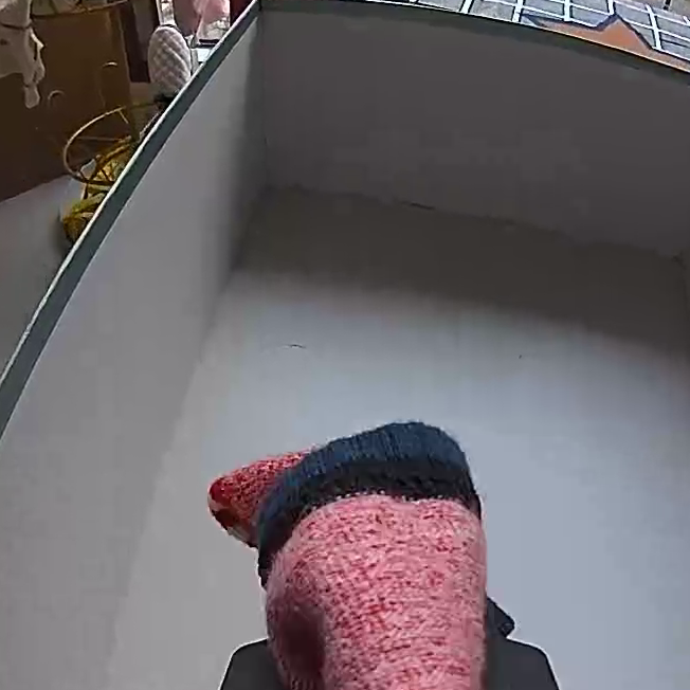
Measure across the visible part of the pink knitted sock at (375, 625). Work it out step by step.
Real span ~ 2.9 cm
Opposite edges: (272, 656), (485, 593)
Apparent span = sqrt((485 - 272)**2 + (656 - 593)**2) = 222 px
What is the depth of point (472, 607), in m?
0.078
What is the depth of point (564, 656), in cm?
18.5
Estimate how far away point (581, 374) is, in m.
0.238
